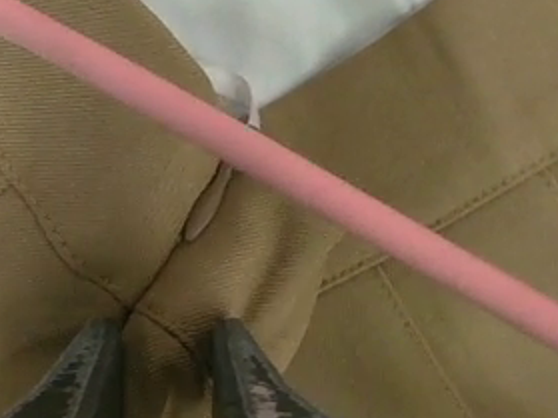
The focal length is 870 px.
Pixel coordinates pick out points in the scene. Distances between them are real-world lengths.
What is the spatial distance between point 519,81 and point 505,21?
0.013 meters

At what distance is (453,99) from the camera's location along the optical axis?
182mm

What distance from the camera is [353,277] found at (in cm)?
18.4

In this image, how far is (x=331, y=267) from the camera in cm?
18.3

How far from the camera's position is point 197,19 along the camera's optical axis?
184mm

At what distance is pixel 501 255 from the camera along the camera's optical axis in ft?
0.592

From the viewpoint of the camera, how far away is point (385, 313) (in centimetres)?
18.6

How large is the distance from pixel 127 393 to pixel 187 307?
0.058 feet

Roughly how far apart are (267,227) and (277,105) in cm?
4.1

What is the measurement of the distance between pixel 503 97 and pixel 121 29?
0.082m

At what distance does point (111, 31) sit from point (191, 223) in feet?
0.113

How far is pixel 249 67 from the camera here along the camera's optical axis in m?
0.185

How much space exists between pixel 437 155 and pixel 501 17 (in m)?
0.031

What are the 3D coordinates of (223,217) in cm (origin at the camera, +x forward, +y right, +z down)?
(14.8, -1.0, 0.1)

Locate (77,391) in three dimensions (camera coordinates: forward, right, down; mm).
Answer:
(104, -25, 22)

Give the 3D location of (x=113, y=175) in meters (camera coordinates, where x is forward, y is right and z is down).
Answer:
(0.138, -0.027, -0.005)

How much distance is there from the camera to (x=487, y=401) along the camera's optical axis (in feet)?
0.615

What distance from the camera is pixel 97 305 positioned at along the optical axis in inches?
5.69
